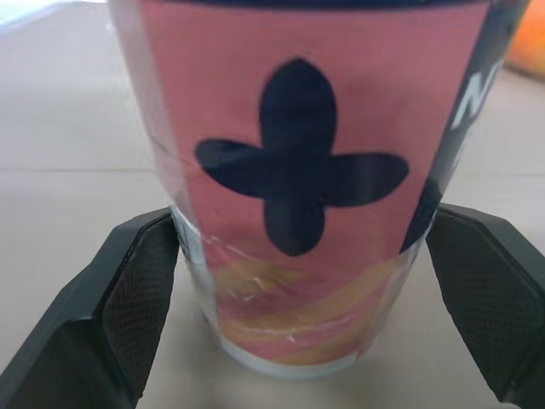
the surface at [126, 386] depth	62 millimeters
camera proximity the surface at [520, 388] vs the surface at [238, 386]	the surface at [520, 388]
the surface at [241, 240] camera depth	61 millimeters
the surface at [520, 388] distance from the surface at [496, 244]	26 millimeters
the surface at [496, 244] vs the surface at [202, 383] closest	the surface at [496, 244]
